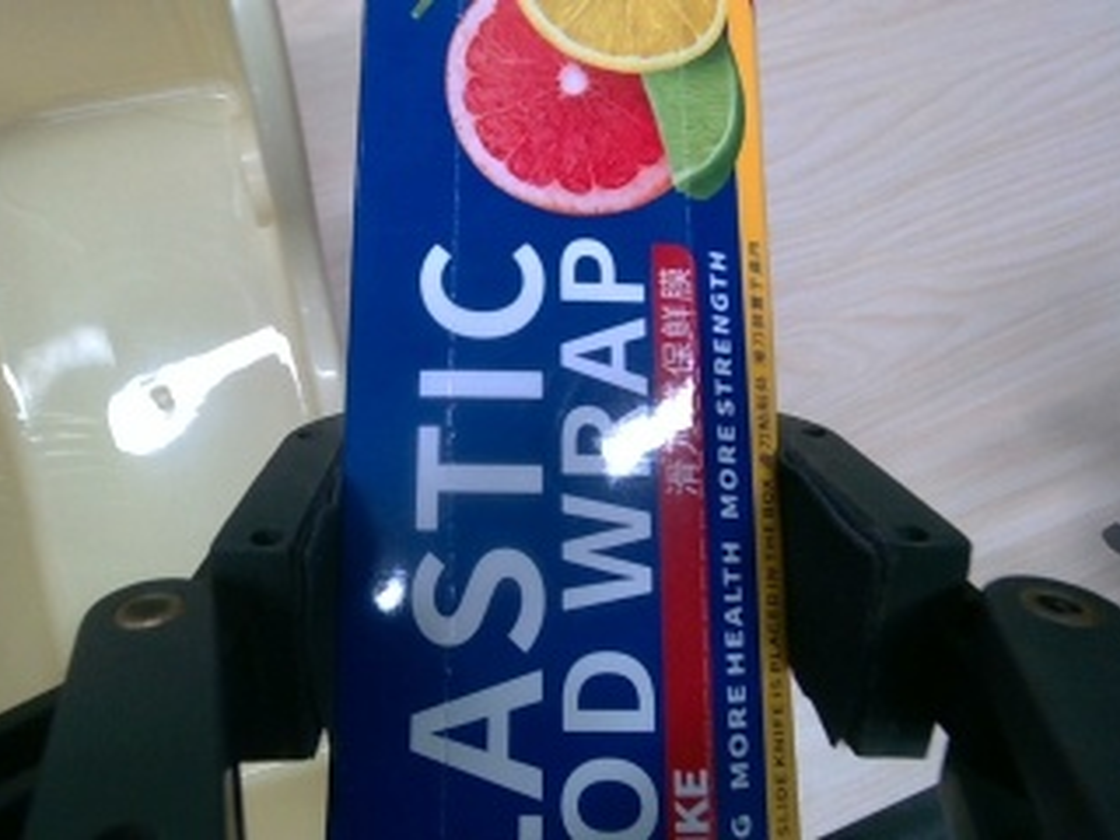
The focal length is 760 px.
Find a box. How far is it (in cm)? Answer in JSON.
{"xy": [565, 694], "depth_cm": 8.3}
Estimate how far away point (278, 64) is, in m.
0.182
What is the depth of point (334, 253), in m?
0.374
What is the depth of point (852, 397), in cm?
41.8
